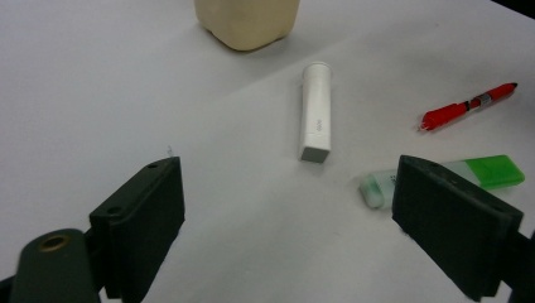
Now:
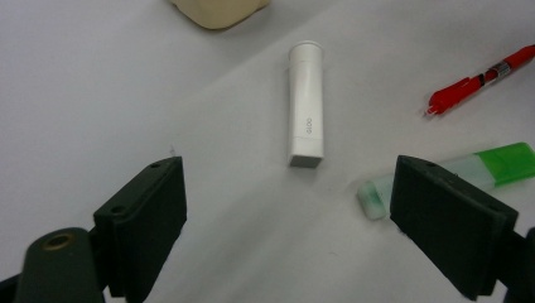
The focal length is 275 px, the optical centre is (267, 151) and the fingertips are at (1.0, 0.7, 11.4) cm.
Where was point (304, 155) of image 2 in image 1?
[314, 148]
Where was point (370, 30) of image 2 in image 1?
[372, 61]
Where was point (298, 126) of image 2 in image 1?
[310, 124]
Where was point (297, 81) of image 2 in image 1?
[309, 91]
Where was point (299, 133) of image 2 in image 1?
[310, 130]
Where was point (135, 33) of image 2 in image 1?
[173, 50]
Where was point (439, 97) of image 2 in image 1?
[431, 116]
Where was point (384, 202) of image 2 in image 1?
[383, 192]
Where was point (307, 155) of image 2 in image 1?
[317, 148]
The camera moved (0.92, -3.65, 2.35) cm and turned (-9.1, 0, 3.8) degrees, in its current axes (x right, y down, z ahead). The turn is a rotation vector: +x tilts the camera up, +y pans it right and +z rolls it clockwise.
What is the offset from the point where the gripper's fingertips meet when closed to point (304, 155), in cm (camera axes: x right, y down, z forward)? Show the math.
In image 1: (314, 148)
Lens distortion: small
With the camera's turn undone = (314, 148) rotated by (9.1, 0, -3.8) degrees = (313, 101)
Shift in y = 101 - 155 = -54 px
Pixels from centre = 101 - 151 = -50 px
Depth = (focal length · move down - pixels from centre · move ahead) / shift = (275 · (-3.65) - (-50) · 2.35) / (-54) = (-1003.75 - (-117.5)) / (-54) = -886.25 / (-54) = 16.4 cm
Right of the camera = (x - centre x) · depth / focal length = (304 - 267) · 16.4 / 275 = 2.2 cm
Down from the camera = (y - centre y) · depth / focal length = (155 - 151) · 16.4 / 275 = 0.2 cm
From the fingertips = (right, down, depth) - fingertips = (2.2, 0.2, 16.4) - (1.0, 0.7, 11.4) = (1.2, -0.5, 5.0) cm
If I closed now, would that point be between the fingertips? no
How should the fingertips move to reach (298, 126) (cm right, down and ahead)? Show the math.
In image 1: (310, 124)
Lens distortion: small
With the camera's turn undone = (310, 124) rotated by (9.1, 0, -3.8) degrees = (308, 76)
Shift in y = 76 - 126 = -50 px
Pixels from centre = 76 - 151 = -75 px
Depth = (focal length · move down - pixels from centre · move ahead) / shift = (275 · (-3.65) - (-75) · 2.35) / (-50) = (-1003.75 - (-176.25)) / (-50) = -827.5 / (-50) = 16.6 cm
Right of the camera = (x - centre x) · depth / focal length = (298 - 267) · 16.6 / 275 = 1.9 cm
Down from the camera = (y - centre y) · depth / focal length = (126 - 151) · 16.6 / 275 = -1.5 cm
From the fingertips = (right, down, depth) - fingertips = (1.9, -1.5, 16.6) - (1.0, 0.7, 11.4) = (0.9, -2.2, 5.2) cm
If I closed now, would that point be between the fingertips? no
